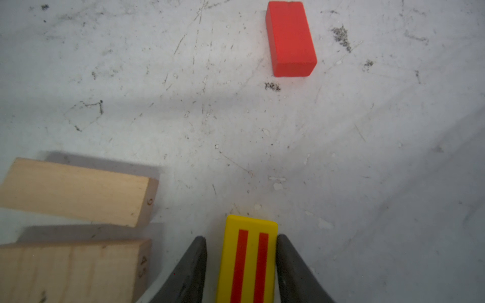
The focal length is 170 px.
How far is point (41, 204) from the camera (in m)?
0.090
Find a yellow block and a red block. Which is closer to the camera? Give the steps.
Yellow block: pixel (248, 261), depth ≈ 8.5 cm
Red block: pixel (293, 56), depth ≈ 12.5 cm
Compare the depths: 8.5 < 12.5
Closer: yellow block
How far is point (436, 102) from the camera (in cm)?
13.9
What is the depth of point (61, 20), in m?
0.141
